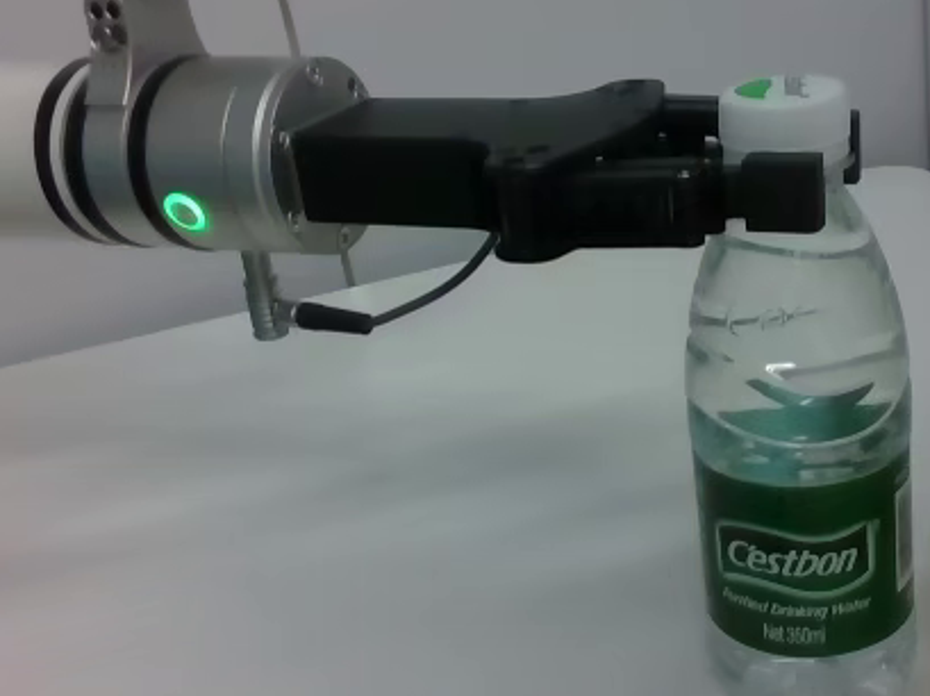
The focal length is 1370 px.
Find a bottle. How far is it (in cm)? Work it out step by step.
Pixel: (794, 346)
Edge pixels: (691, 412), (911, 398)
Size in the image = √((911 − 691)² + (412 − 398)²) = 220 px
True size ≈ 5.7 cm
Depth = focal length × true size ÷ size in the image = 1370 × 5.7 ÷ 220 = 35.5 cm
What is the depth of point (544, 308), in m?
0.699
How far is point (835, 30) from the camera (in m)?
0.808
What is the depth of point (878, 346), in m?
0.347
